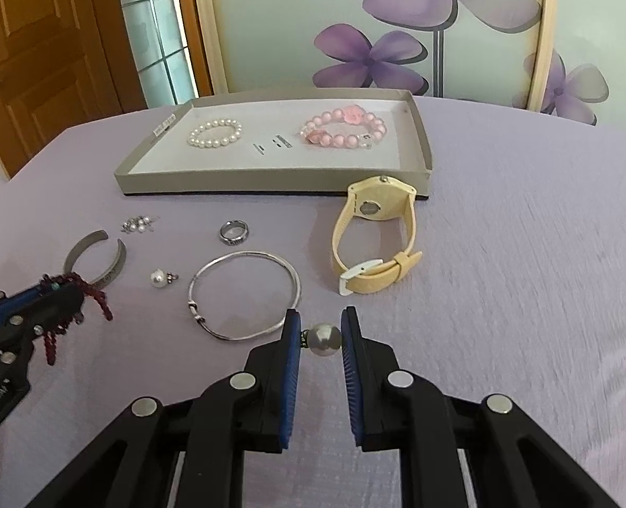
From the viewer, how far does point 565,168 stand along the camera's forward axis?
271 millimetres

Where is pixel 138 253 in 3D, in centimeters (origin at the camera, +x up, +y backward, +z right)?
(-0.1, -23.3, -13.9)

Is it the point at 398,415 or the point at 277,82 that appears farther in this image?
the point at 277,82

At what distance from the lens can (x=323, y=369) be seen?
0.536ft

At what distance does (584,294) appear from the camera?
16.9 cm

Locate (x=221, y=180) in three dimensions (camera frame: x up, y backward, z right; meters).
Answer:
(0.061, -0.260, -0.077)

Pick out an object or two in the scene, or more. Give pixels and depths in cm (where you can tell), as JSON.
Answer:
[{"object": "wooden door", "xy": [22, 27]}, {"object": "purple cloth", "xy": [557, 289], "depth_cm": 17.6}, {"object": "grey pearl earring", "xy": [325, 340], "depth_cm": 12.3}]

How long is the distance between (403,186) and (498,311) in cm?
10.3

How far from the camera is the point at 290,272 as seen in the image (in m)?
0.210

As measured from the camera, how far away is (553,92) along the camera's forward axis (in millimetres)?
614

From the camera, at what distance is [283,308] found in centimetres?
19.2

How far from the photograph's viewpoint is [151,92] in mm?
1854

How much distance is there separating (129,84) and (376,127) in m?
1.850

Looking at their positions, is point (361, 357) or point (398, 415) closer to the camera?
point (398, 415)

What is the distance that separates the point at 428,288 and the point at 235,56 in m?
0.768

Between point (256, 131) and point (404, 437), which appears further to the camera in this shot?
point (256, 131)

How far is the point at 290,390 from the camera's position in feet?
0.273

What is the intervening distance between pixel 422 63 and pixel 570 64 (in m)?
0.436
